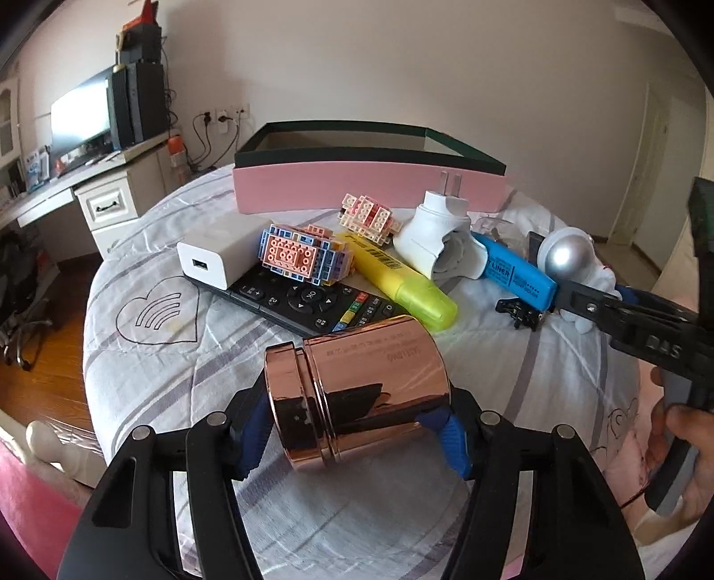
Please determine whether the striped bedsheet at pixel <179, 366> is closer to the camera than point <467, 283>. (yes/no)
yes
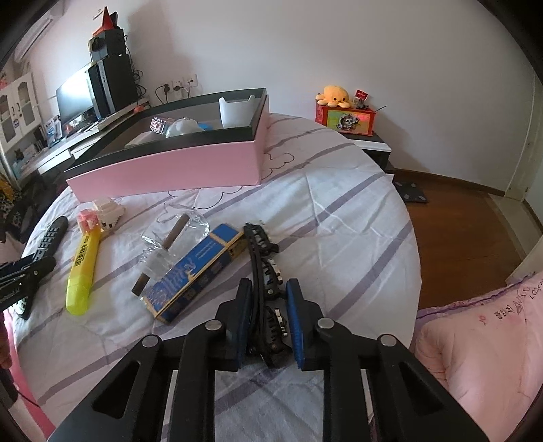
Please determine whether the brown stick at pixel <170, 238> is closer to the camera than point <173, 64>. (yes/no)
yes
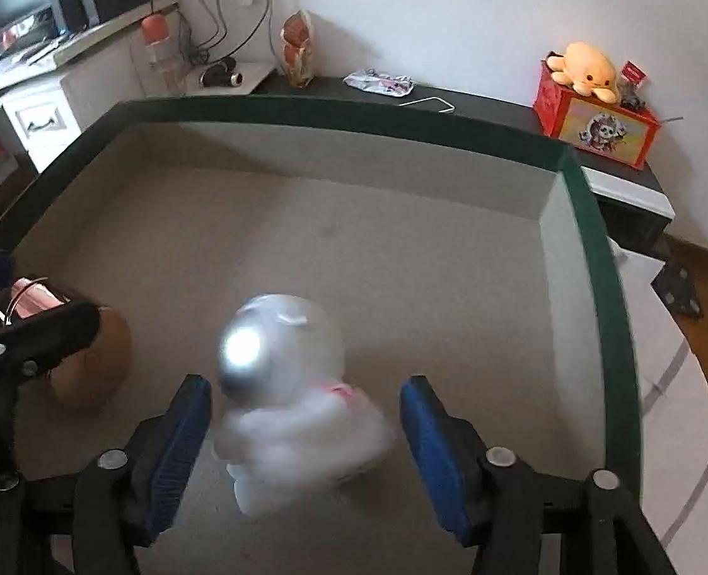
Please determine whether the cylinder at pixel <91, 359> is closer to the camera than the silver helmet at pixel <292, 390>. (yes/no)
no
